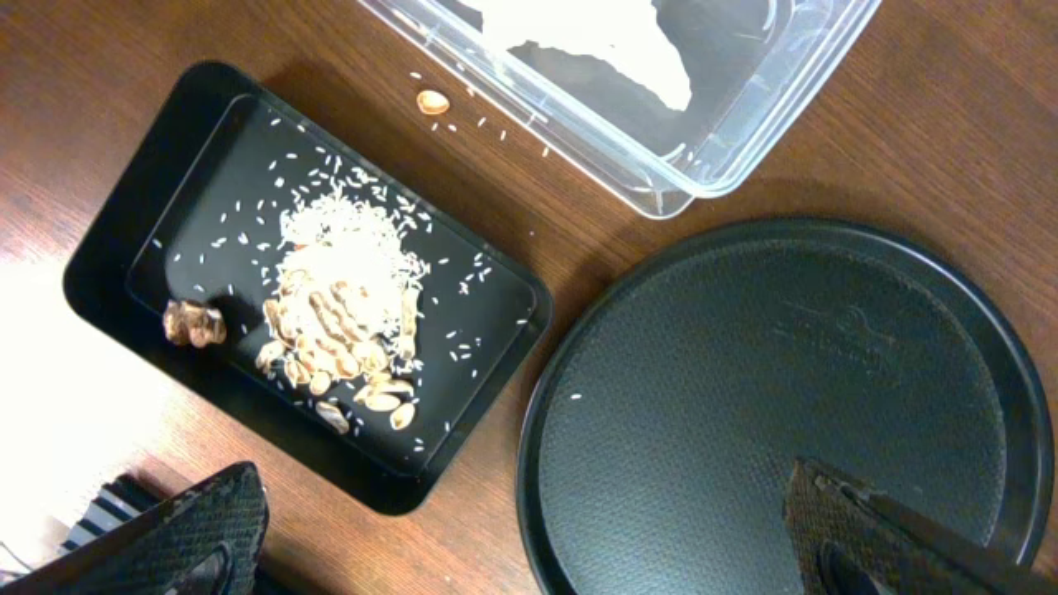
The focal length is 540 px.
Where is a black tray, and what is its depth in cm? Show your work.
Position in the image: (225, 129)
Edges: (126, 172), (485, 409)
Apparent size = √((485 − 126)² + (409 − 172)²) = 430 px
Actual size ≈ 27.4 cm
Depth = focal length × actual size / apparent size = 540 × 27.4 / 430 = 34.4 cm
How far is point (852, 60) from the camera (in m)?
0.361
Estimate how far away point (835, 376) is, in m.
0.379
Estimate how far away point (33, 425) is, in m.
0.387
